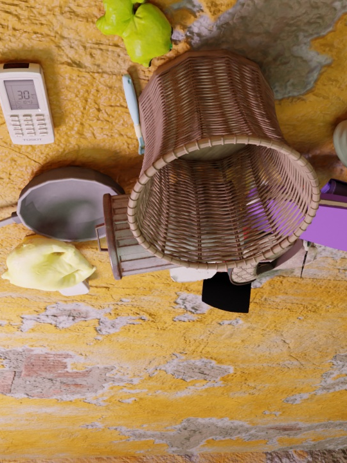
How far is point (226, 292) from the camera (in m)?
1.214
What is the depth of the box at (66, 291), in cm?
113.7
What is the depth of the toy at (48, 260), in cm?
103.0
